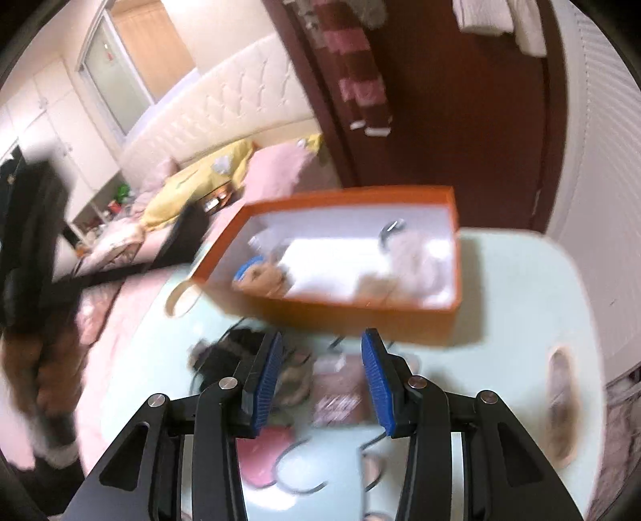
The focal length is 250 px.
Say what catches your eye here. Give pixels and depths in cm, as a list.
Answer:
- counter (500,300): 17.0 cm

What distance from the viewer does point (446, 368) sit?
0.154 meters

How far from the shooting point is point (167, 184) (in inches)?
36.96

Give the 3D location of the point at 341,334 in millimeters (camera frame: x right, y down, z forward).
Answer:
(16, 51, 200)

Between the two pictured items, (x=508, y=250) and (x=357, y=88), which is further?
(x=357, y=88)

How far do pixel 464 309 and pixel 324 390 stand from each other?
5.08 inches

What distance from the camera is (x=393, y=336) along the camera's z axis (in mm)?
175

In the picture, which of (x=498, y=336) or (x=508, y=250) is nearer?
(x=498, y=336)

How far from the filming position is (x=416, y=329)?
0.155 meters

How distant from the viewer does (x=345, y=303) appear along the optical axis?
0.509ft

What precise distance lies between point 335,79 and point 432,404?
2.595 ft

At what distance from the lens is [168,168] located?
109.5cm

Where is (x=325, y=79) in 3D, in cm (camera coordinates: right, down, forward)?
(0.8, -58.5, 57.5)

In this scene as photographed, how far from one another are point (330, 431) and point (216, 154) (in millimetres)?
959

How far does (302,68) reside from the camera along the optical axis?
0.548 m

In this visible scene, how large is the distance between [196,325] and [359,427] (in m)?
0.219

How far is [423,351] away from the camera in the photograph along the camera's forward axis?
6.68 inches

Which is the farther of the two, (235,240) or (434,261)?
(235,240)
